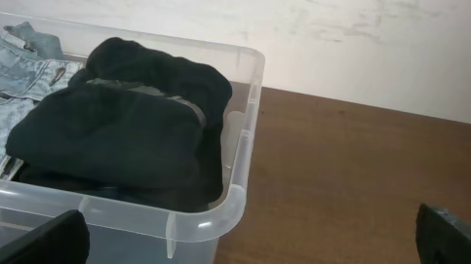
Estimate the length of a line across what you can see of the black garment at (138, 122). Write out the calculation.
True size: about 12.5 cm
Edges: (39, 105), (220, 137)
Size in the image = sqrt((220 - 39)^2 + (137 - 105)^2) = 184 px
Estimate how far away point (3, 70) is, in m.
0.336
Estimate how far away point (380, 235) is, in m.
0.329
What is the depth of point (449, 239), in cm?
7.8
